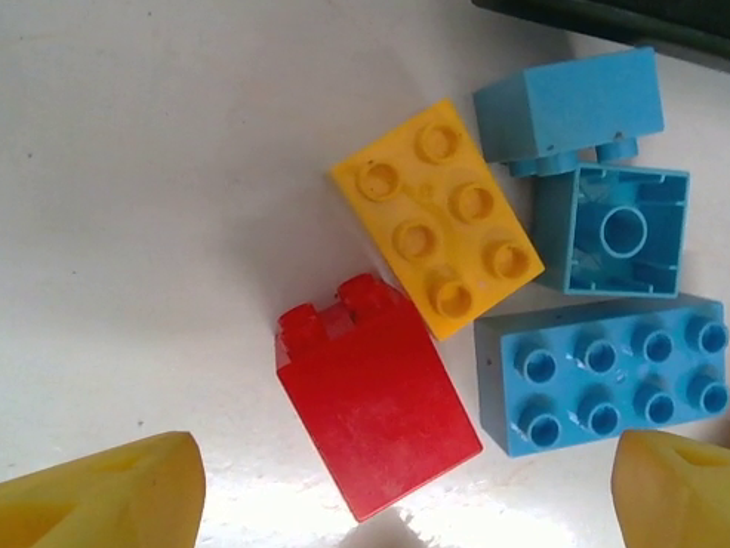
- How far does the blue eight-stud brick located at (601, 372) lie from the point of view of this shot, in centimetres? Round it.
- From the viewpoint of this photo, the blue eight-stud brick located at (601, 372) is 14 cm away.
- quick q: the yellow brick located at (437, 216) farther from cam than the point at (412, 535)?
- no
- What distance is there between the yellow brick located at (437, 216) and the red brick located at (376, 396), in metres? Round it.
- The real-world distance between the yellow brick located at (437, 216) and the red brick located at (376, 396) is approximately 0.04 m.
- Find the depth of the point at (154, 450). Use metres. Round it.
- The estimated depth of the point at (154, 450) from the camera is 0.09 m.
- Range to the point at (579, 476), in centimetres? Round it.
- The camera is separated from the point at (579, 476) by 17 cm.
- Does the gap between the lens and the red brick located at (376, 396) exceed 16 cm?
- no
